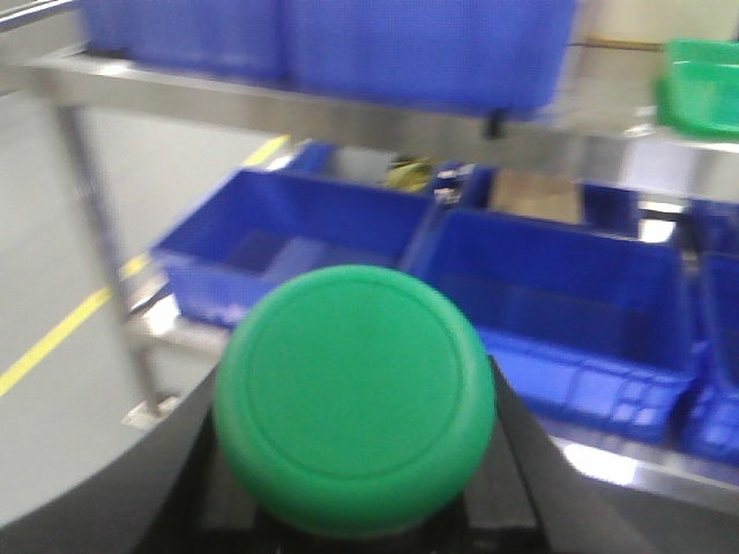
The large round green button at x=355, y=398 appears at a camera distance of 0.078 metres.
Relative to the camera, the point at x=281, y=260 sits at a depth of 1.264 metres.
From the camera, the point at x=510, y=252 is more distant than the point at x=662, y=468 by 0.276 metres.
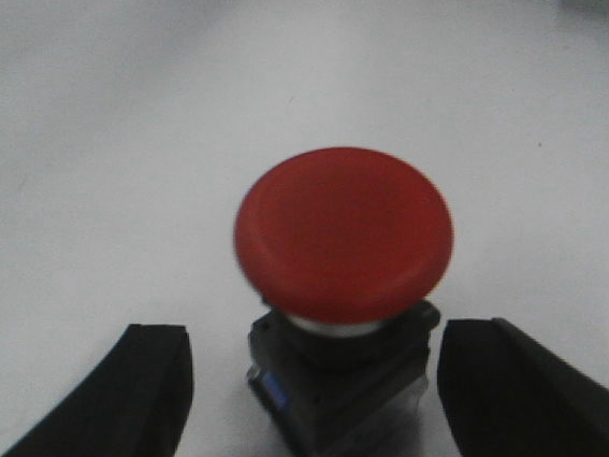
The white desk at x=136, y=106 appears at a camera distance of 0.224 metres.
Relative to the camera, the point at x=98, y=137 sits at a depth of 0.211 metres.
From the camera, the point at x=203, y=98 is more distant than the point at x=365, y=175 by 0.132 metres.
